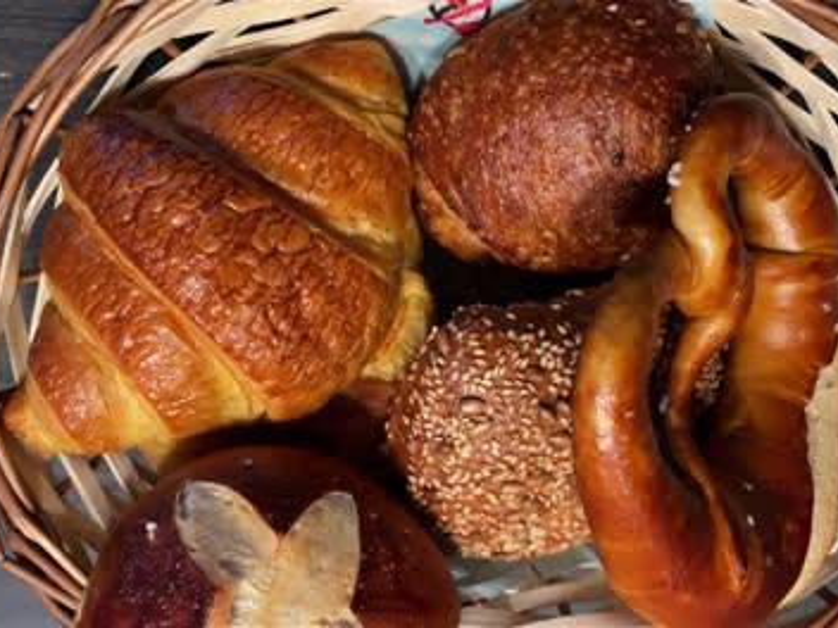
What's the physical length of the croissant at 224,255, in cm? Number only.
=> 14.8
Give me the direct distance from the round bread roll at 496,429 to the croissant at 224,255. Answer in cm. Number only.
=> 9.3
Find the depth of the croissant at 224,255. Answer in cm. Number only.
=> 49.1
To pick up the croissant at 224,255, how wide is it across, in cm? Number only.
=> 10.6
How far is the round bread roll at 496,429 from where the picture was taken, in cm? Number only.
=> 51.0
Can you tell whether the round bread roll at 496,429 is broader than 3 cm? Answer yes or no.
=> yes
